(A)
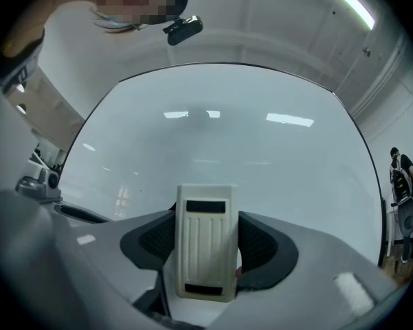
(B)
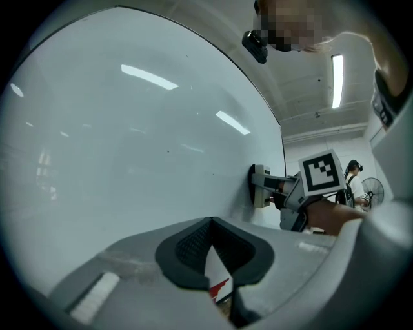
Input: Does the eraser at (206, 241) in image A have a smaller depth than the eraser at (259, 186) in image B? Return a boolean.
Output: true
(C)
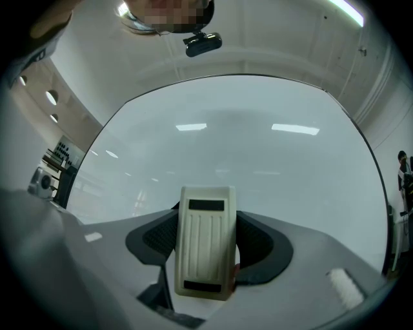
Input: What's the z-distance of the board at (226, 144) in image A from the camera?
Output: around 0.190 m
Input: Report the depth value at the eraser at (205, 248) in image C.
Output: around 0.076 m
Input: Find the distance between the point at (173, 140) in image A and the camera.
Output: around 0.200 m
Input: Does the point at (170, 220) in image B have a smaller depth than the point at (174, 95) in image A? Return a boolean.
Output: true
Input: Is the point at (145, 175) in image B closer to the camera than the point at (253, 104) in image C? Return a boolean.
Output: true
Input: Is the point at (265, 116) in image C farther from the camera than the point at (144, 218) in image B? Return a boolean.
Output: true
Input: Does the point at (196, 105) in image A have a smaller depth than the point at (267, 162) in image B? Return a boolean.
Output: true
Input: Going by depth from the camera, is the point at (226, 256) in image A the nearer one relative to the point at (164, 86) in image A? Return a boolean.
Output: true
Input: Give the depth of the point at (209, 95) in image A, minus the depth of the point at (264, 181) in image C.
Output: 0.133 m
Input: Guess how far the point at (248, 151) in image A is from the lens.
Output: around 0.183 m
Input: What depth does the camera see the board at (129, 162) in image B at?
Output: around 0.092 m
